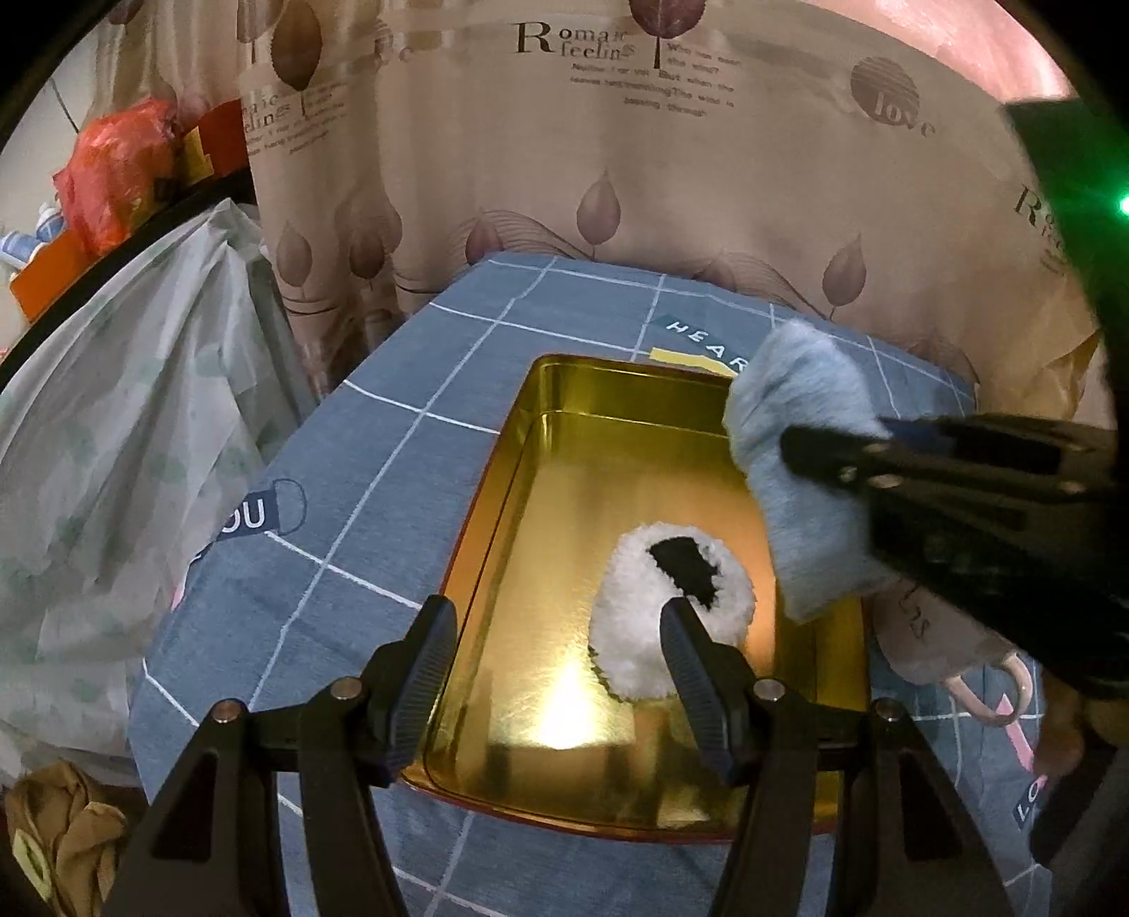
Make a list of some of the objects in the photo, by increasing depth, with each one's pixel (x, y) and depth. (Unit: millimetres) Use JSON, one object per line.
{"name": "white fluffy ball", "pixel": [633, 592], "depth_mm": 159}
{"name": "gold rectangular tray", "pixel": [588, 452], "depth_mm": 266}

